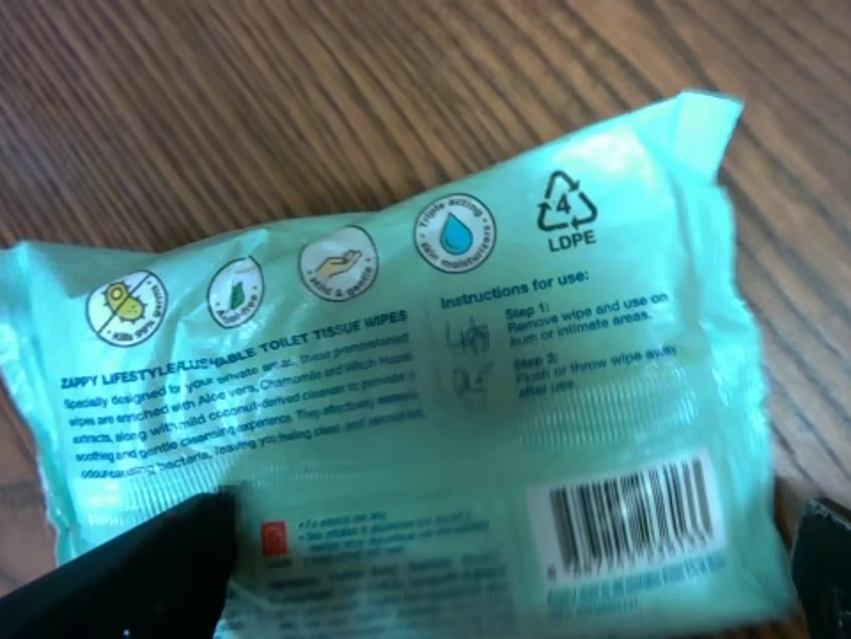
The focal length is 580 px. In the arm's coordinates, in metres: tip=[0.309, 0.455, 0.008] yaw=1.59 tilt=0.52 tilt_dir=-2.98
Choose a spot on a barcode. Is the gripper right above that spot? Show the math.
Barcode: pixel (640, 520)
Where the gripper would land: (511, 526)
Gap right in the image ≈ 0.022 m
Gap up in the image ≈ 0.002 m
Image right, in the arm's axes = (cos(yaw), sin(yaw)) = (cos(1.59), sin(1.59)) = (-0.019, 1.000)
Image up, in the arm's axes = (-sin(yaw), cos(yaw)) = (-1.000, -0.019)
Move = gap right * image right + gap up * image up = 0.022 * (-0.019, 1.000) + 0.002 * (-1.000, -0.019) = (-0.002, 0.022) m
Goal = tip + move = (0.309, 0.455) + (-0.002, 0.022) = (0.307, 0.477) m
Length of the move = sqrt((-0.002)^2 + 0.022^2) = 0.022 m
Lined up (within 0.02 m)? 0.022 >= 0.02, so no
